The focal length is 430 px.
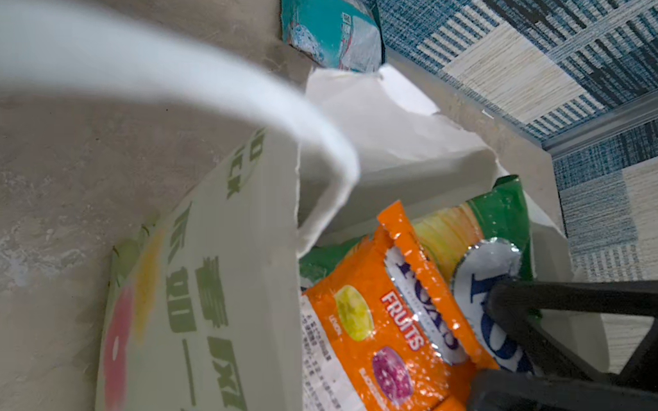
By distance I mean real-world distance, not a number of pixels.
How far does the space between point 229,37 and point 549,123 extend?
68.4cm

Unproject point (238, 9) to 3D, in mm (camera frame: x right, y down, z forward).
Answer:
(-98, -192, 475)

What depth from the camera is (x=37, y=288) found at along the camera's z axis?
27.8 centimetres

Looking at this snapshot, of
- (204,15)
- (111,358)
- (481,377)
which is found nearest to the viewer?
(481,377)

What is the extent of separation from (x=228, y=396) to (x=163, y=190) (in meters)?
0.268

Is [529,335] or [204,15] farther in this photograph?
[204,15]

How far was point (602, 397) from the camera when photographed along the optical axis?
12.3 cm

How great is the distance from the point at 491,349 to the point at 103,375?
23.0 cm

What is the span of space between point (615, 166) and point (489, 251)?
823mm

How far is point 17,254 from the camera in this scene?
0.277m

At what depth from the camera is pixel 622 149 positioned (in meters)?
0.860

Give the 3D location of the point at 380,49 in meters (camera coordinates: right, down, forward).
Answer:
(0.061, -0.177, 0.557)

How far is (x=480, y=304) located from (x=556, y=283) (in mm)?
30

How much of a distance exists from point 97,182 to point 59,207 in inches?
1.31

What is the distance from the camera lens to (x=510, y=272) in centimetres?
19.2

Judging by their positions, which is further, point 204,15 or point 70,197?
point 204,15

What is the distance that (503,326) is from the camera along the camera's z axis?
0.594 ft

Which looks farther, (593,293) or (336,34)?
(336,34)

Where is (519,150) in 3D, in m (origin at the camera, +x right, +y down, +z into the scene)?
(0.354, -0.091, 0.845)

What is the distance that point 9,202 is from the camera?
28.4cm

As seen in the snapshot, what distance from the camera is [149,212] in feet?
1.125

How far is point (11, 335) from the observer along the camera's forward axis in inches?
10.26

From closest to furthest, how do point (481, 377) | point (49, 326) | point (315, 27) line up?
point (481, 377)
point (49, 326)
point (315, 27)
